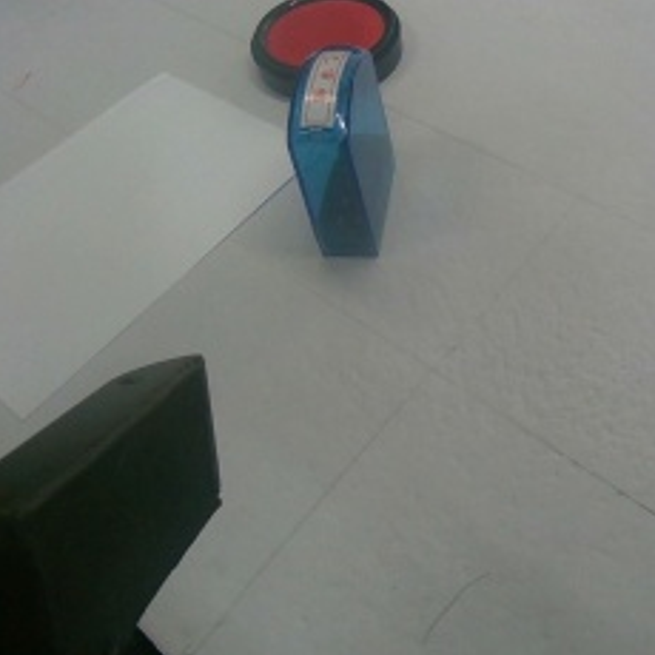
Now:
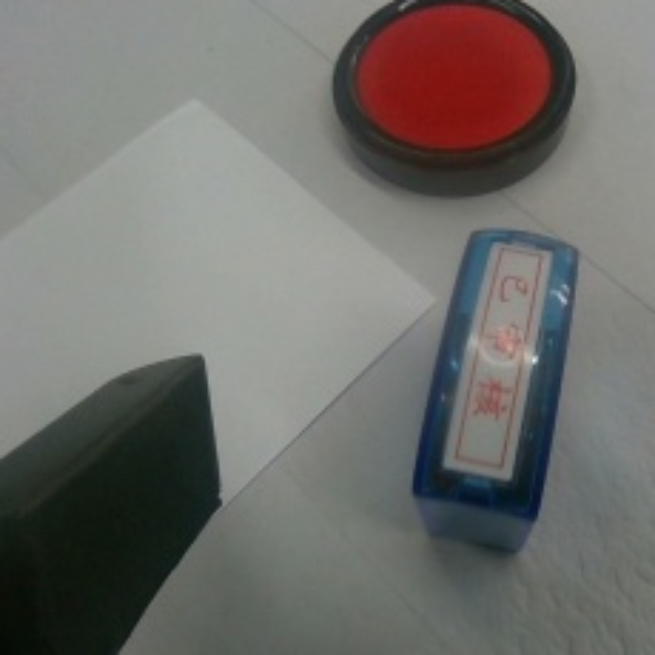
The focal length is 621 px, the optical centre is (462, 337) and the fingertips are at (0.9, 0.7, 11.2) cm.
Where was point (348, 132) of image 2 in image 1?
[262, 67]
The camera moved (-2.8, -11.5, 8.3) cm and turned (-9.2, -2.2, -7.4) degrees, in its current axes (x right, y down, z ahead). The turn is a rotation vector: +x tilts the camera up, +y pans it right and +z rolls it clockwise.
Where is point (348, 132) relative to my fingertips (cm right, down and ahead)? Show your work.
In image 1: (262, 67)
Lens distortion: small
Without the rotation = (262, 67) rotated by (9.2, 2.2, 7.4) degrees = (317, -82)
Shift in y = -82 − 132 = -214 px
Pixels from centre = -82 − 337 = -419 px
Depth = (focal length × move down − pixels from centre × move ahead) / shift = (621 × (-11.5) − (-419) × 8.3) / (-214) = (-7141.5 − (-3477.7)) / (-214) = -3663.8 / (-214) = 17.1 cm
Right of the camera = (x − centre x) × depth / focal length = (348 − 462) × 17.1 / 621 = -3.1 cm
Down from the camera = (y − centre y) × depth / focal length = (132 − 337) × 17.1 / 621 = -5.6 cm
Offset = (right, down, depth) − fingertips = (-3.1, -5.6, 17.1) − (0.9, 0.7, 11.2) = (-4.0, -6.3, 5.9) cm
Between the fingers? no
